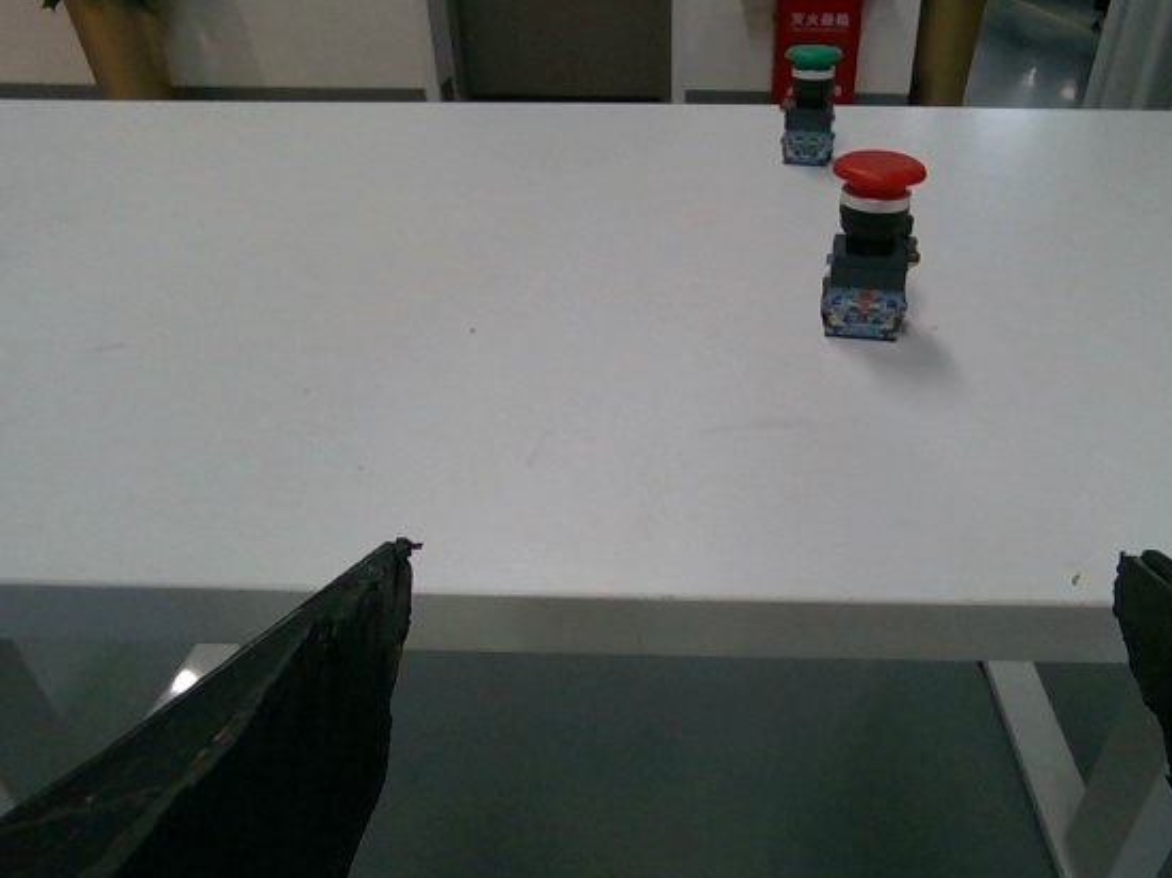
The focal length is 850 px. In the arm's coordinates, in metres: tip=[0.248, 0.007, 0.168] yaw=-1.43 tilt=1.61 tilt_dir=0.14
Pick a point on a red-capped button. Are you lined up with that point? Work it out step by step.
Red-capped button: at (874, 173)
Spot straight below the gripper: below the picture
Error right in the picture ≈ 0.069 m
Error up in the picture ≈ 0.256 m
Picture right, in the arm's axes = (cos(yaw), sin(yaw)) = (cos(-1.43), sin(-1.43)) = (0.140, -0.990)
Picture up, in the arm's axes = (-sin(yaw), cos(yaw)) = (0.990, 0.140)
Move = error right × picture right + error up × picture up = 0.069 × (0.140, -0.990) + 0.256 × (0.990, 0.140) = (0.263, -0.032) m
New position = tip + move = (0.248, 0.007) + (0.263, -0.032) = (0.511, -0.025) m
Length of the move = √(0.263² + (-0.032)²) = 0.265 m
Lined up (within 0.02 m)? 0.265 ≥ 0.02, so no
